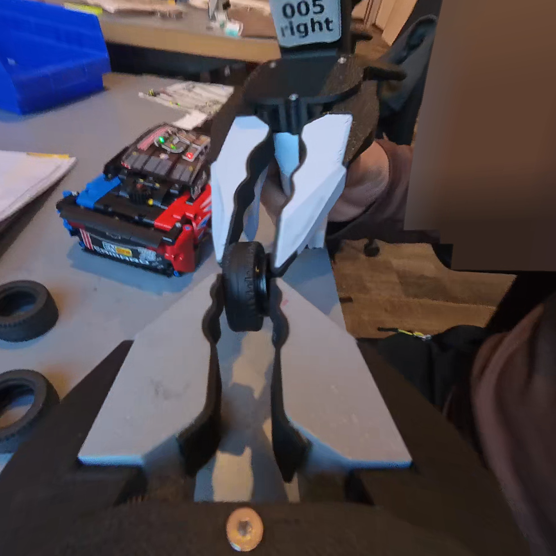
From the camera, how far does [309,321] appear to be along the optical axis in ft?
0.34

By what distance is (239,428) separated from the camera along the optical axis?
7.46 inches

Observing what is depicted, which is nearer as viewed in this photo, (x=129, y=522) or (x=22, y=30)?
(x=129, y=522)

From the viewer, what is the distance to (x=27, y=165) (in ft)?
1.20

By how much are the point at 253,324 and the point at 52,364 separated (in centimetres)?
15.9

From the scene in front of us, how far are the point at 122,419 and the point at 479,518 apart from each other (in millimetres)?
72

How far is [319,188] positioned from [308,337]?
8.8cm

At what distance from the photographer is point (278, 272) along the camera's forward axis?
5.73 inches

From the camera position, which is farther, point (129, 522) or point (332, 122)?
point (332, 122)

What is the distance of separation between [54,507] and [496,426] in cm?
31.2

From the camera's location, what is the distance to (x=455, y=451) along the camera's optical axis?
0.215ft

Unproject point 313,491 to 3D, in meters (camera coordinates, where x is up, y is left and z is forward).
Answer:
(-0.047, -0.008, 0.066)

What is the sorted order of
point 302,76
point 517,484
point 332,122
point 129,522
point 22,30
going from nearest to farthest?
point 129,522
point 332,122
point 302,76
point 517,484
point 22,30

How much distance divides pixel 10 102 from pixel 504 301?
31.12 inches

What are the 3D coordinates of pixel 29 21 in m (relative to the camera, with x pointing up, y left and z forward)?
(0.454, 0.447, 0.572)

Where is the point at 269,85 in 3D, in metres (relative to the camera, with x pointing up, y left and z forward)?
(0.118, 0.007, 0.209)

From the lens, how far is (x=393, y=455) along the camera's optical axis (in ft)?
0.21

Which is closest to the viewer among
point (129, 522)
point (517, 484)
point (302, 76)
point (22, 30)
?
point (129, 522)

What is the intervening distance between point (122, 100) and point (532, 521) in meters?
0.75

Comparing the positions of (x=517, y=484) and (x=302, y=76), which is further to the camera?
(x=517, y=484)

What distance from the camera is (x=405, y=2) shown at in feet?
16.23

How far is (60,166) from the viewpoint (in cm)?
37.5

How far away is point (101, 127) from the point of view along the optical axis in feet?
1.57
